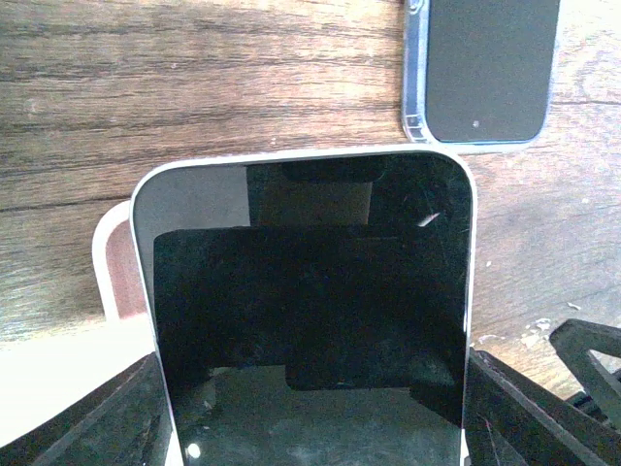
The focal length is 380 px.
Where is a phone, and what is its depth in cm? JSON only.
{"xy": [307, 276], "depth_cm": 7.8}
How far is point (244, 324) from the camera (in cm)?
8.1
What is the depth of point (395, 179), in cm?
7.3
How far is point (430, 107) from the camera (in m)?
0.135
